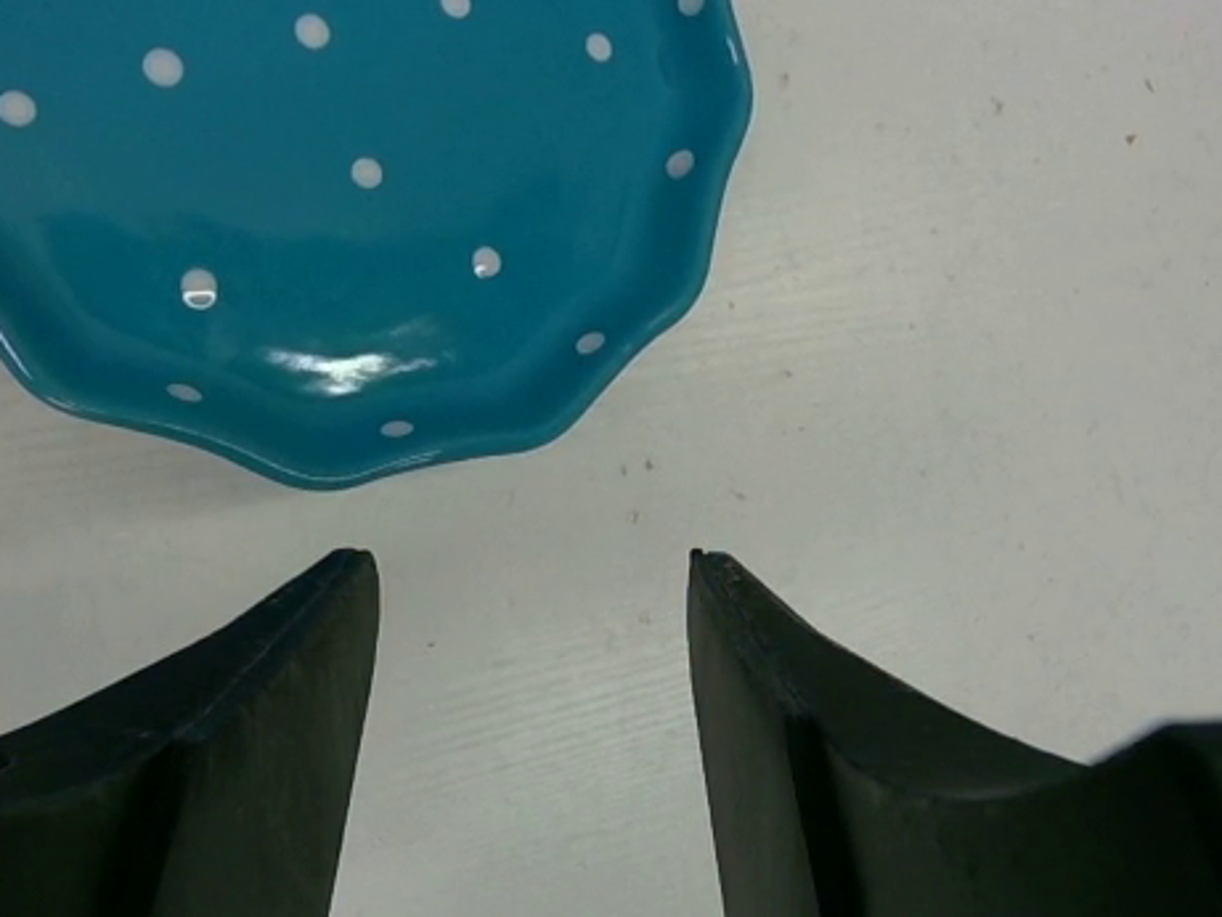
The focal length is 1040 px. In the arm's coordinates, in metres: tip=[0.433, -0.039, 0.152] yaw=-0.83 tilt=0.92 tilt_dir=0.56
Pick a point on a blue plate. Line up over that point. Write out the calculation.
Blue plate: at (311, 133)
Where the gripper would land: (432, 522)
Error right in the image ≈ -0.031 m
Error up in the image ≈ 0.087 m
Image right, in the arm's axes = (cos(yaw), sin(yaw)) = (cos(-0.83), sin(-0.83)) = (0.675, -0.738)
Image up, in the arm's axes = (-sin(yaw), cos(yaw)) = (0.738, 0.675)
Move = error right × image right + error up × image up = -0.031 × (0.675, -0.738) + 0.087 × (0.738, 0.675) = (0.043, 0.082) m
New position = tip + move = (0.433, -0.039) + (0.043, 0.082) = (0.476, 0.043) m
Length of the move = √(0.043² + 0.082²) = 0.093 m
Already lined up (within 0.02 m)? 0.093 ≥ 0.02, so no
